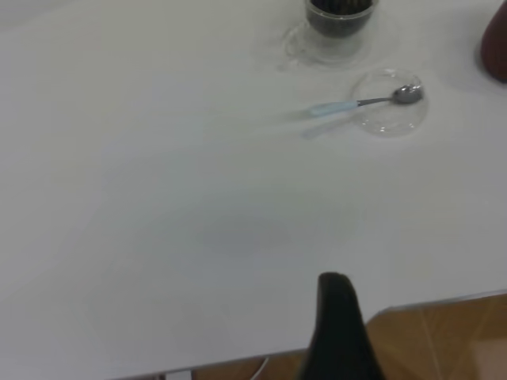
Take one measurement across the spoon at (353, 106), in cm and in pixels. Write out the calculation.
True span ~ 12.9 cm
Opposite edges: (312, 116), (422, 91)
Span in the image = sqrt((422 - 312)**2 + (116 - 91)**2) = 113 px
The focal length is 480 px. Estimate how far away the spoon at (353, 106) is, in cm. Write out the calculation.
Depth = focal length * true span / span in the image = 480 * 12.9 / 113 = 54.8 cm
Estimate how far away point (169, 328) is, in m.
0.46
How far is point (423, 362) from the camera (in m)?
1.20
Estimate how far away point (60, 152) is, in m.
0.55
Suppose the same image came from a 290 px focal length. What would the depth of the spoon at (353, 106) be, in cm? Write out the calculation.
Depth = focal length * true span / span in the image = 290 * 12.9 / 113 = 33.1 cm
